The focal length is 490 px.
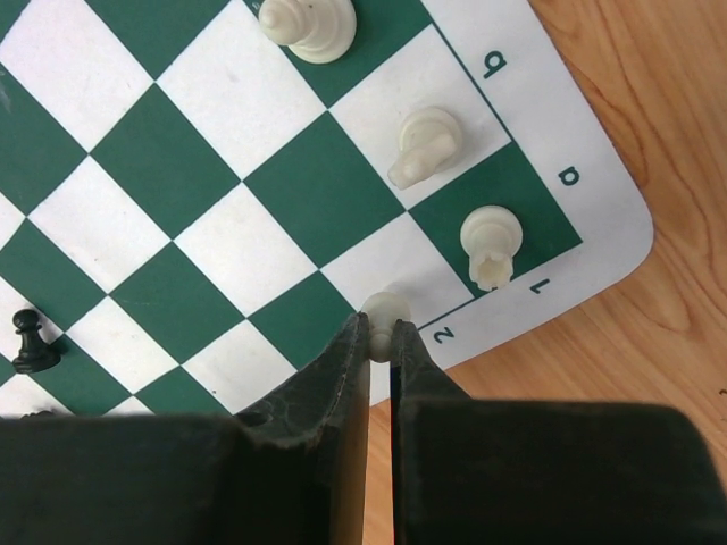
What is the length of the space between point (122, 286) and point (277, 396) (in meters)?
0.123

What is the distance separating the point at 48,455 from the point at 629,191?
139 millimetres

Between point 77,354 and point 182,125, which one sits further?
point 77,354

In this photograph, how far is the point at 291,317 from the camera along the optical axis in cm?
17.6

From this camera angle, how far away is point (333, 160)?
0.477ft

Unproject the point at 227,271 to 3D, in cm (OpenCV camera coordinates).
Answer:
(-4.7, 0.0, 17.3)

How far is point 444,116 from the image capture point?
5.09 inches

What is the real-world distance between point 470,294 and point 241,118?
8.8cm

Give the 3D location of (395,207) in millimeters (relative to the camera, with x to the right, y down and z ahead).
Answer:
(10, -20, 148)

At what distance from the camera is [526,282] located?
14.9 cm

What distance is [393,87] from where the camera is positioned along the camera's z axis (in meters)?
0.132

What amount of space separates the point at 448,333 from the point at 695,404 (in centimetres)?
8.8

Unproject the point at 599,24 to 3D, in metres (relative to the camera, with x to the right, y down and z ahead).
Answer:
(0.058, -0.061, 0.114)

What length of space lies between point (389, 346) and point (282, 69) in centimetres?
8.2

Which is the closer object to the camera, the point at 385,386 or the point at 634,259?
the point at 385,386

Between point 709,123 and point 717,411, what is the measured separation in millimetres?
99

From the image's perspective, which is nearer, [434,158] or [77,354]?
[434,158]

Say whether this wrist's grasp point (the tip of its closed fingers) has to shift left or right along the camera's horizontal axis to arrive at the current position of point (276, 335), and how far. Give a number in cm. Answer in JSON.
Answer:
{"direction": "left", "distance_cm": 3.7}

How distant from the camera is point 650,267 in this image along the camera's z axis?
13.9cm

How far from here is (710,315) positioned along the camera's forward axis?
141mm

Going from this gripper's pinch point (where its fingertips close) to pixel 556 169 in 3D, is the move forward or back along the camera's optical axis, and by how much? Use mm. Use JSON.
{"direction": "back", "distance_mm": 18}

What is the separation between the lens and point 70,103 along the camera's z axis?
157 mm

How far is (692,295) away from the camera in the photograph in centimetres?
14.0

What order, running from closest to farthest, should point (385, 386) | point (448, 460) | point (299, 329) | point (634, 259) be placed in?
point (448, 460) < point (385, 386) < point (634, 259) < point (299, 329)

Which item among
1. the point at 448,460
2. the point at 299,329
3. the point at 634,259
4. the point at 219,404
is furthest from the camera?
the point at 219,404

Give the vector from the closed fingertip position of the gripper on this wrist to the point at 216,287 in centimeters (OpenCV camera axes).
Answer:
(-5.8, -1.2, 2.8)

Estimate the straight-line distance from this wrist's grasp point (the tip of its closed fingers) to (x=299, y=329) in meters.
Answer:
0.041
